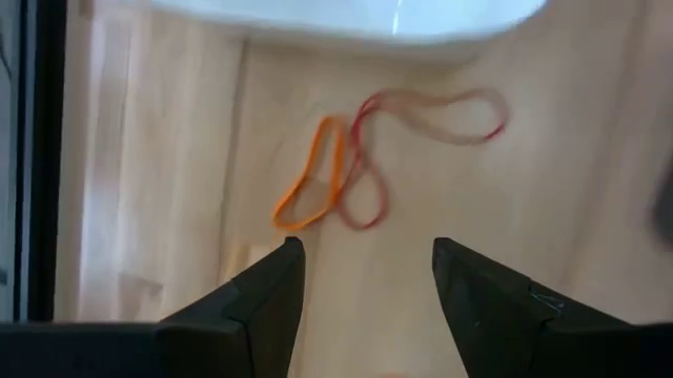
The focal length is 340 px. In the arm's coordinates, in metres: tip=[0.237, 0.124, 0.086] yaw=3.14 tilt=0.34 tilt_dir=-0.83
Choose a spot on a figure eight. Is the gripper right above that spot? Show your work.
Figure eight: pixel (357, 132)
Spot straight below the gripper: (395, 207)
Gap right in the image ≈ -0.023 m
Gap up in the image ≈ 0.045 m
Image right, in the arm's axes = (cos(yaw), sin(yaw)) = (cos(3.14), sin(3.14)) = (-1.000, 0.002)
Image up, in the arm's axes = (-sin(yaw), cos(yaw)) = (-0.002, -1.000)
Move = gap right * image right + gap up * image up = -0.023 * (-1.000, 0.002) + 0.045 * (-0.002, -1.000) = (0.023, -0.045) m
New position = tip + move = (0.237, 0.124) + (0.023, -0.045) = (0.260, 0.079) m
Length of the move = sqrt(0.023^2 + (-0.045)^2) = 0.051 m
Lined up (within 0.02 m)? 0.051 >= 0.02, so no
